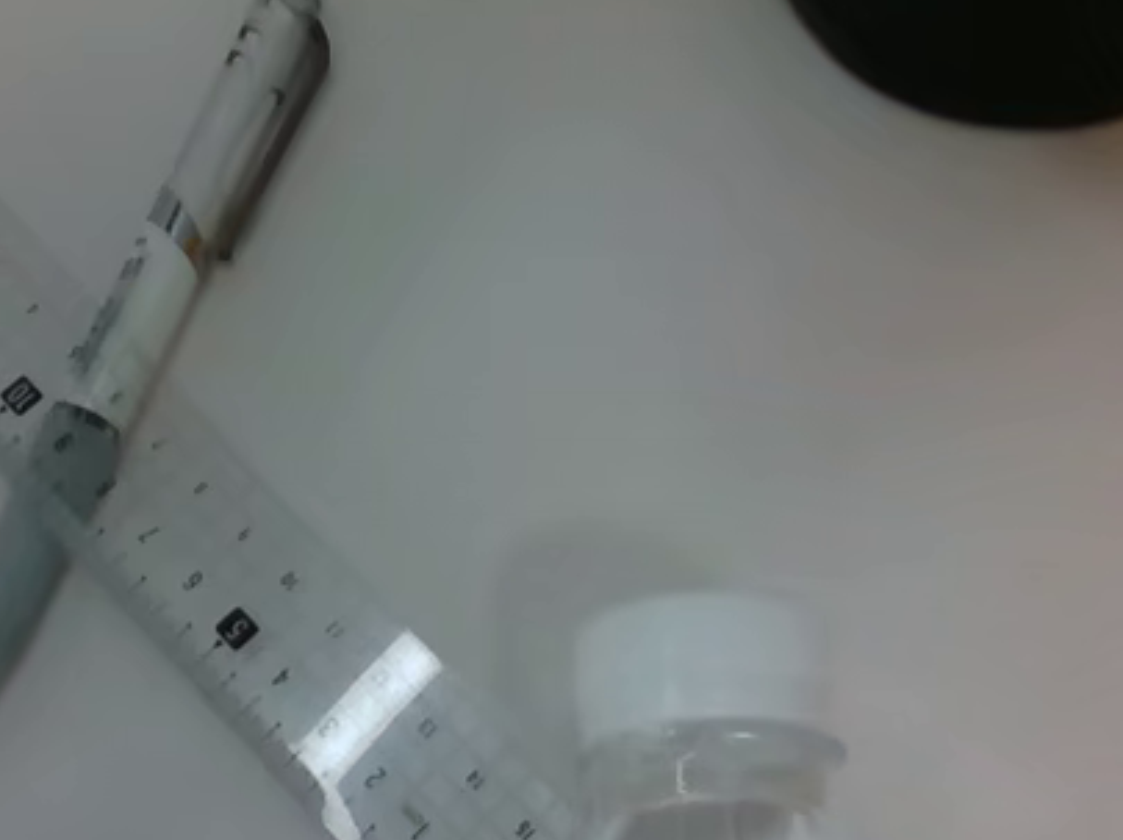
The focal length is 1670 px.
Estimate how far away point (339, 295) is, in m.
0.268
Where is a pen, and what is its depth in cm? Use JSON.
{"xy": [278, 59], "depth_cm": 27.7}
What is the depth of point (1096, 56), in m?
0.246
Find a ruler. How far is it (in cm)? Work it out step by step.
Location: (414, 774)
Edge pixels: (102, 581), (237, 458)
Apparent span = sqrt((237 - 102)^2 + (581 - 458)^2) = 183 px
Real span ≈ 2.8 cm
Depth = focal length * real span / apparent span = 1670 * 2.8 / 183 = 25.6 cm
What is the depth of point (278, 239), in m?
0.272
